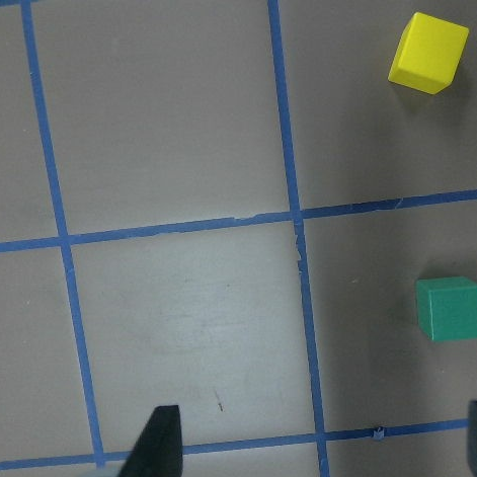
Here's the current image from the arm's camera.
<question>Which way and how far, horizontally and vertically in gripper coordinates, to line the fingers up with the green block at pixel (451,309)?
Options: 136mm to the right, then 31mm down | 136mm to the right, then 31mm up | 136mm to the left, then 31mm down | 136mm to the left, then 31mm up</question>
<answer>136mm to the right, then 31mm down</answer>
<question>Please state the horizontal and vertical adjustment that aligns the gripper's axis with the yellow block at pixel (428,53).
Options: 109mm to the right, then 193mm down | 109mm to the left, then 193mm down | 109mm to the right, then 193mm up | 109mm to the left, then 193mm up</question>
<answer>109mm to the right, then 193mm up</answer>
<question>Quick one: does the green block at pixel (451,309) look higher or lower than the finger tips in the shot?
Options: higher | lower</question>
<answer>higher</answer>
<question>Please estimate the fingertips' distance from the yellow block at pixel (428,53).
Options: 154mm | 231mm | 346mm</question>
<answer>346mm</answer>
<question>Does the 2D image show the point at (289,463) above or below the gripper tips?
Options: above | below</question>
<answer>below</answer>
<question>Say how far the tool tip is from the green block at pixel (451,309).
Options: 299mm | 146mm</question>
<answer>299mm</answer>
